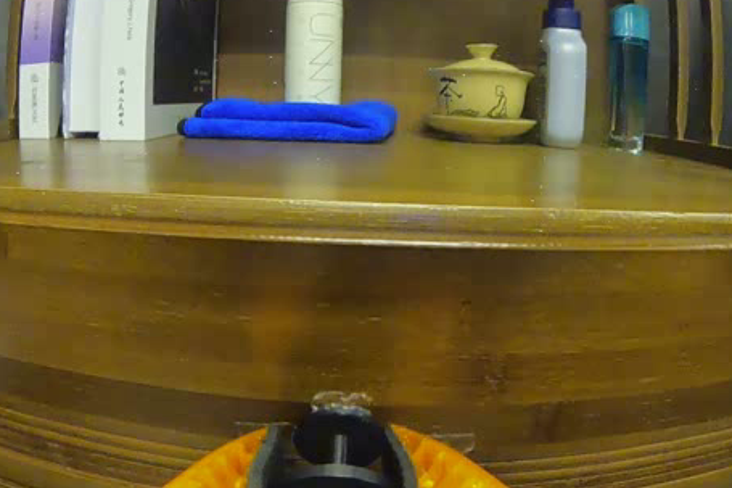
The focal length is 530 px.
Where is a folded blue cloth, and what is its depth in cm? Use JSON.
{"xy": [290, 118], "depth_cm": 34.9}
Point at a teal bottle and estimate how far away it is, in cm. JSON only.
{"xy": [629, 76], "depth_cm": 38.1}
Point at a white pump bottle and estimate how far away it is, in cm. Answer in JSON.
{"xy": [314, 18], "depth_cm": 36.7}
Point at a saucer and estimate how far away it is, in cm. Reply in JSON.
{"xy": [481, 131], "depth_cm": 37.3}
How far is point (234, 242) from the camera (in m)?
0.138
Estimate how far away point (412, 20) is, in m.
0.465
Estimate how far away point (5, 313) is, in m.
0.148
